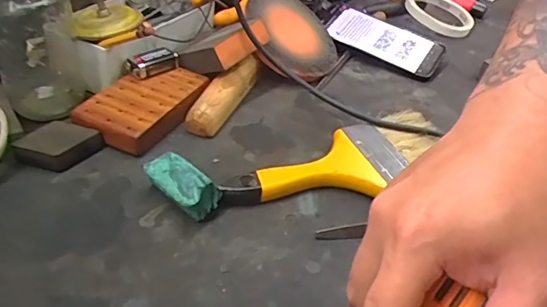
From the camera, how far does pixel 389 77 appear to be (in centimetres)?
62.0

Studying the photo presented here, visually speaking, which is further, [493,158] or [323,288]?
[323,288]

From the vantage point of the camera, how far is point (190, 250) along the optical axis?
38.3 centimetres

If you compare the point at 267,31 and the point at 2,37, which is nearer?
the point at 2,37

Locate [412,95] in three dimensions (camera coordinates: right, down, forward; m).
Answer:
(0.161, -0.067, 0.592)

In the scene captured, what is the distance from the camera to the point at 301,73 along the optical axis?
57.5 cm

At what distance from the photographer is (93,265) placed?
36.6 centimetres

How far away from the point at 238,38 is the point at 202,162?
0.438 ft

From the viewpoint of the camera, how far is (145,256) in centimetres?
37.6

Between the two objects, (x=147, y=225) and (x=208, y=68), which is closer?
(x=147, y=225)

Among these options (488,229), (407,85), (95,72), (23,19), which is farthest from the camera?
(407,85)

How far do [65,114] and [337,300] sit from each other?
12.89 inches

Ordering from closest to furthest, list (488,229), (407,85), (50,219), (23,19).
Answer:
(488,229), (50,219), (23,19), (407,85)

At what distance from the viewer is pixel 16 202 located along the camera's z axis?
1.338 feet

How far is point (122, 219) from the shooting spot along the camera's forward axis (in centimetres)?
40.2

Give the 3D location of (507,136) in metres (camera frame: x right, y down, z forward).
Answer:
(0.108, -0.008, 0.236)

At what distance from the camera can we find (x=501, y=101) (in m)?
0.255

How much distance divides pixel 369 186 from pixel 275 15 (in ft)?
0.830

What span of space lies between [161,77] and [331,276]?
10.88 inches

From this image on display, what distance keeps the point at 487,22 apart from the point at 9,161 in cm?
67.4

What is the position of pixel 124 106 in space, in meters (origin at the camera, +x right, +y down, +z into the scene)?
(-0.140, -0.044, 0.480)

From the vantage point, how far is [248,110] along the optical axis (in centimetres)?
53.8

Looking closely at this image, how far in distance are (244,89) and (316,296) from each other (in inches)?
10.05
